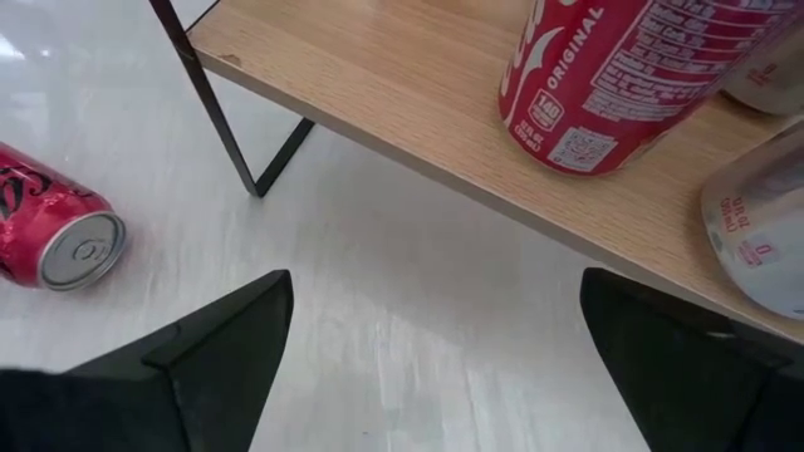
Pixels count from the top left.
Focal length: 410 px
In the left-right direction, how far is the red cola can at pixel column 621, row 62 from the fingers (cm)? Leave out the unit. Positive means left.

-5.3

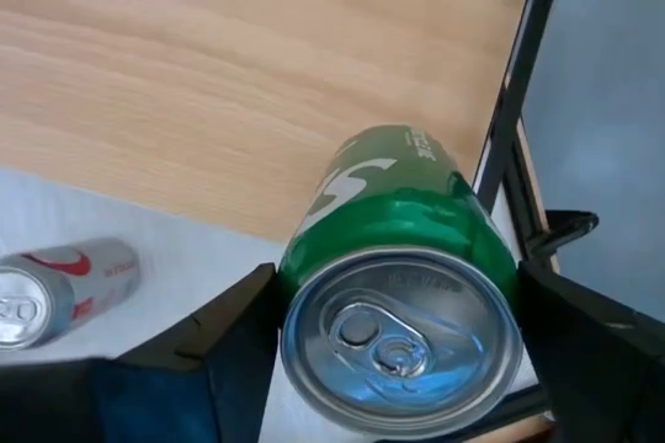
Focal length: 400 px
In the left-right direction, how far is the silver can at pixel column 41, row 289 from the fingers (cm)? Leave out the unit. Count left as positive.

21.7

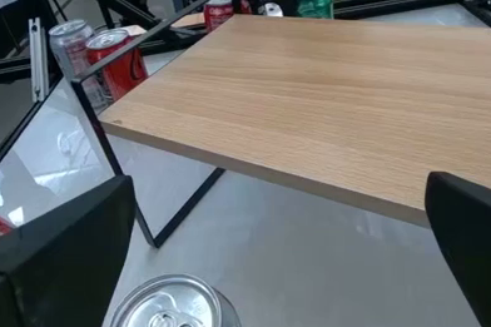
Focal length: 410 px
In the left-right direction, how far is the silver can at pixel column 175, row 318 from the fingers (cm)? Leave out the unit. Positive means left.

4.2

